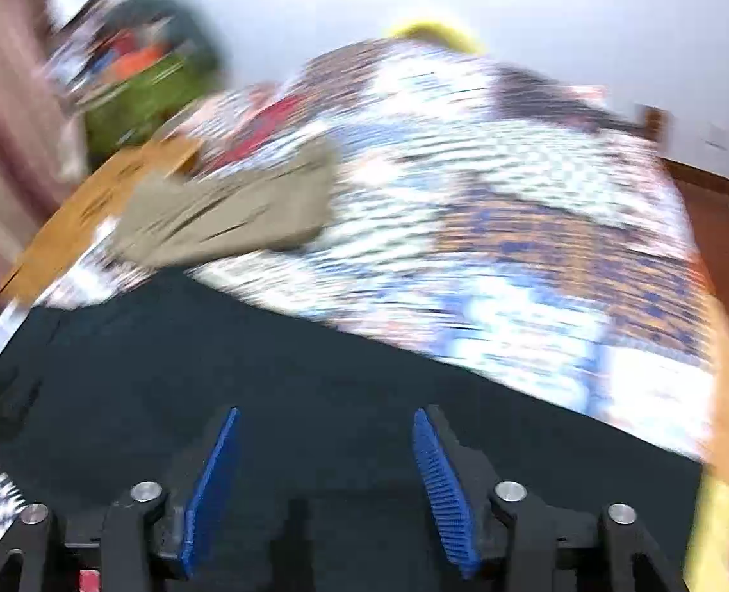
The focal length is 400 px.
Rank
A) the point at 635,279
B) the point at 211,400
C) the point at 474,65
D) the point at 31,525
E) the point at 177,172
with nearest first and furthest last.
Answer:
the point at 31,525
the point at 211,400
the point at 635,279
the point at 474,65
the point at 177,172

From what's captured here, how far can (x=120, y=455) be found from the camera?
210 millimetres

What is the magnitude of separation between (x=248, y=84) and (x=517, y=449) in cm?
185.1

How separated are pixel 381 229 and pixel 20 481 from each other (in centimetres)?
39.8

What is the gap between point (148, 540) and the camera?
0.06 m

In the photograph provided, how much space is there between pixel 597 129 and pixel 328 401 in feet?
1.78

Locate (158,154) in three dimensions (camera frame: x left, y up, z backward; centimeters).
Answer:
(47.9, 34.5, -80.5)

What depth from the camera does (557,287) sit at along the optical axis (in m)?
0.31

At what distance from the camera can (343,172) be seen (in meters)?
0.43

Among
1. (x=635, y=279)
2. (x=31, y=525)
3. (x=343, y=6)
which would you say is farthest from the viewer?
(x=343, y=6)

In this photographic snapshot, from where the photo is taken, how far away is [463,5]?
1.12 metres

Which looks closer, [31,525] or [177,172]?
[31,525]

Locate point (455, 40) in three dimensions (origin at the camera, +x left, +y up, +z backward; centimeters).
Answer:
(-36.2, 95.4, -122.7)

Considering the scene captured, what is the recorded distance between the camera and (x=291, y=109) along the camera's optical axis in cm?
64.3

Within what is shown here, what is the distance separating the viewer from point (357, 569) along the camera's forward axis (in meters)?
0.15

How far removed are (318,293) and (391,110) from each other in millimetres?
392

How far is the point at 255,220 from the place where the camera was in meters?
0.39

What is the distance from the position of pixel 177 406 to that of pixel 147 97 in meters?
1.55

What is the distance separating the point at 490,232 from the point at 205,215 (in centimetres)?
33.0

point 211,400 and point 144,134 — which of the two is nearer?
point 211,400

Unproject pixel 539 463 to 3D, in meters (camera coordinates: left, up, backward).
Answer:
(-0.101, -0.092, -0.194)

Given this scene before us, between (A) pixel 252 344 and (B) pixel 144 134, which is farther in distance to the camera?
(B) pixel 144 134

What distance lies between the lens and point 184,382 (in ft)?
0.81
